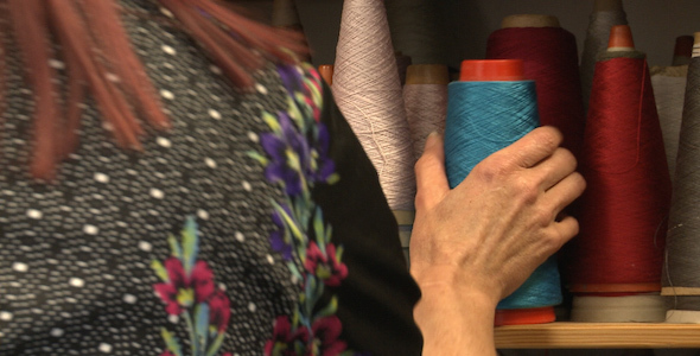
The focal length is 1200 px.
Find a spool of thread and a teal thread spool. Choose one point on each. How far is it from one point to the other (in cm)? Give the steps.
Spool of thread: at (621, 186), depth ≈ 92.7 cm
Teal thread spool: at (485, 133), depth ≈ 90.6 cm
Gap in the image plane ≈ 11.4 cm
Depth gap = 92.7 − 90.6 = 2.1 cm
Total distance = √(gap in the image plane² + depth gap²) = √(11.4² + 2.1²) = 11.6 cm
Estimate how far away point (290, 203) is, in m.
0.578
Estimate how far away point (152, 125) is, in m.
0.545
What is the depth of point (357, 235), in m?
0.602
